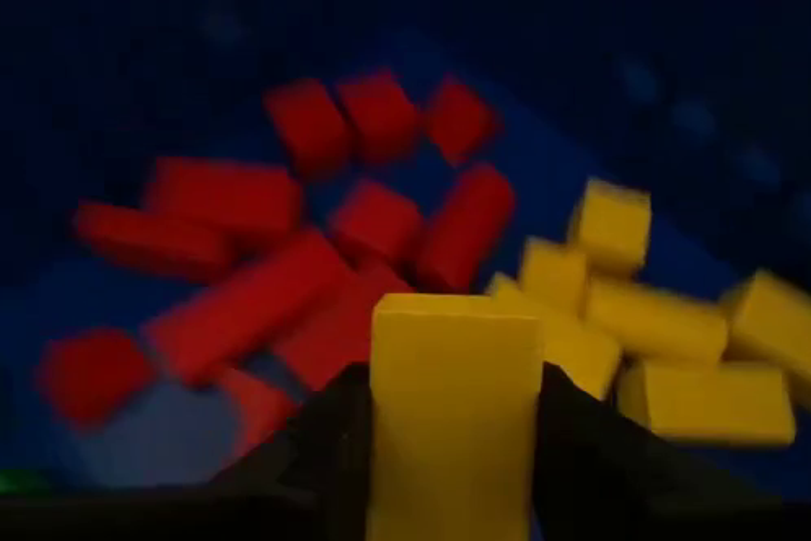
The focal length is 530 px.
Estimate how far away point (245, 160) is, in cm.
27.6
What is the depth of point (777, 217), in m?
0.228
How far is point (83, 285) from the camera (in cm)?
24.9
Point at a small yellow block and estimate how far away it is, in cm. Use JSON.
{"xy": [701, 404], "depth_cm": 21.1}
